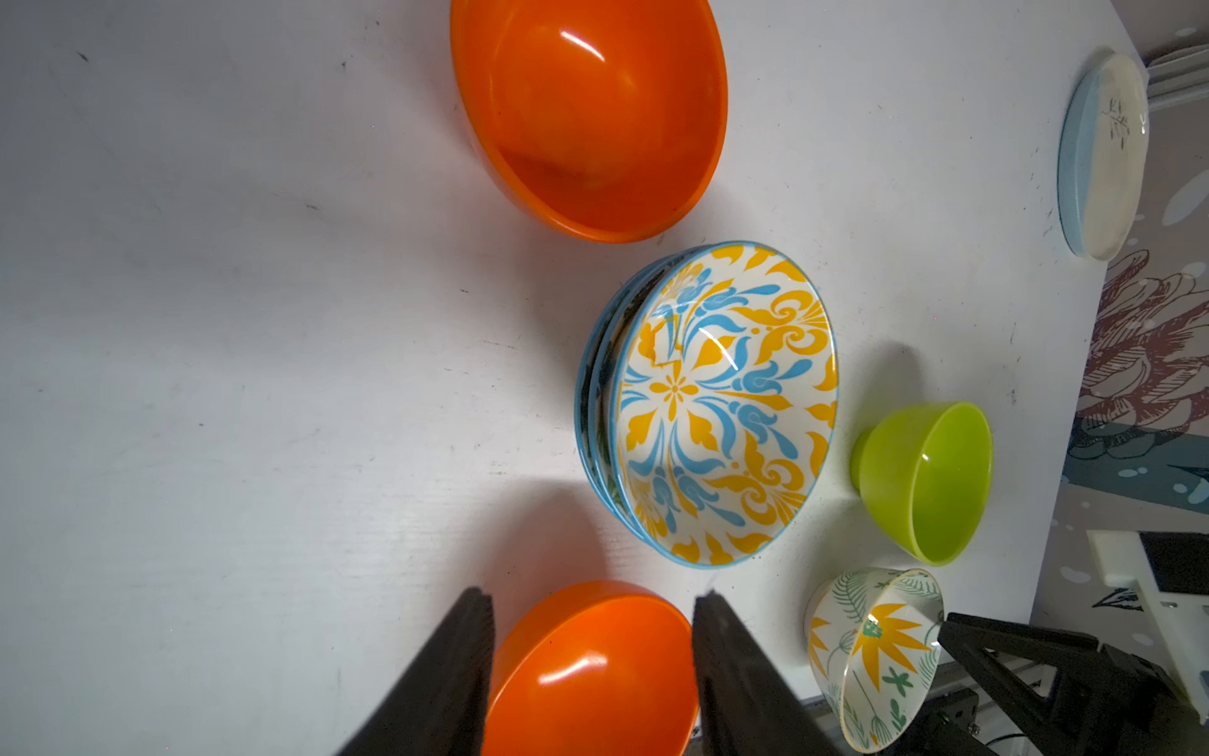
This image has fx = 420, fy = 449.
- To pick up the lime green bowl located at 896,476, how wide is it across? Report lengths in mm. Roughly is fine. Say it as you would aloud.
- One hundred five millimetres
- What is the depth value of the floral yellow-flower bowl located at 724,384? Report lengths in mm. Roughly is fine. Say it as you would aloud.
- Two hundred eighteen millimetres
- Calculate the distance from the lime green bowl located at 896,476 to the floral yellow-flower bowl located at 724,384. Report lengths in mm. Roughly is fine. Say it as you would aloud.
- One hundred sixty-one millimetres
